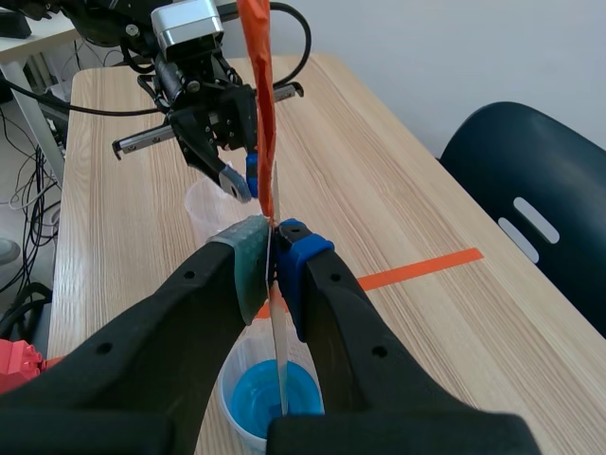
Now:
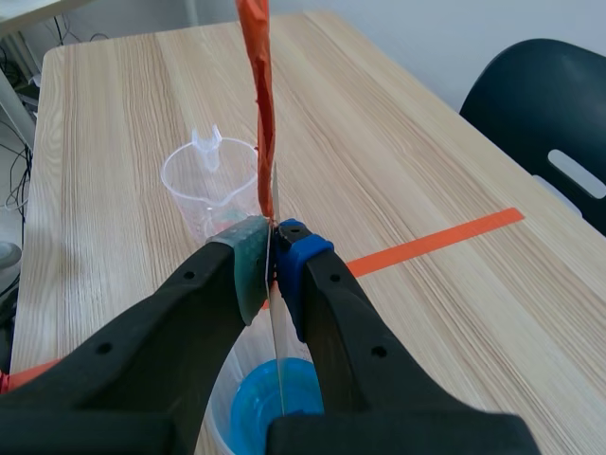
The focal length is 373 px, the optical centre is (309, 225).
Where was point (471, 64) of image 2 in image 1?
[454, 114]
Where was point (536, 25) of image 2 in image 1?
[510, 87]
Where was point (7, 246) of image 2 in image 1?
[7, 243]
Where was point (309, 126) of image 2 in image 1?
[307, 163]
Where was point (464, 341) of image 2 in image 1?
[423, 356]
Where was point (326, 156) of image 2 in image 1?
[320, 191]
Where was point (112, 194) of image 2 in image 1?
[134, 211]
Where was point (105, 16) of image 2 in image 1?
hidden
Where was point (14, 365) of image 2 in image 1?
[50, 352]
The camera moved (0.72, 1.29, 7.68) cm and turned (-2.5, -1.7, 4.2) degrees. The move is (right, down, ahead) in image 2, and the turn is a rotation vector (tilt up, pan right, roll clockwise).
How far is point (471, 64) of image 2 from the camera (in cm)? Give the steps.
Same point in image 1: (454, 114)
Lens distortion: small
Corrected for the turn = (454, 114) rotated by (2.5, 1.7, -4.2) degrees = (460, 84)
Disparity in y = 84 - 64 = 20 px
Pixels from centre = 84 - 225 = -141 px
Depth = (focal length × move down - pixels from centre × move ahead) / disparity = (373 × 1.29 - (-141) × 7.68) / 20 = (481.17 - (-1082.88)) / 20 = 1564.05 / 20 = 78.2 cm
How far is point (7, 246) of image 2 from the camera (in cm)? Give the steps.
Same point in image 1: (7, 243)
Lens distortion: too large to triangulate
Depth ≈ 121.0 cm
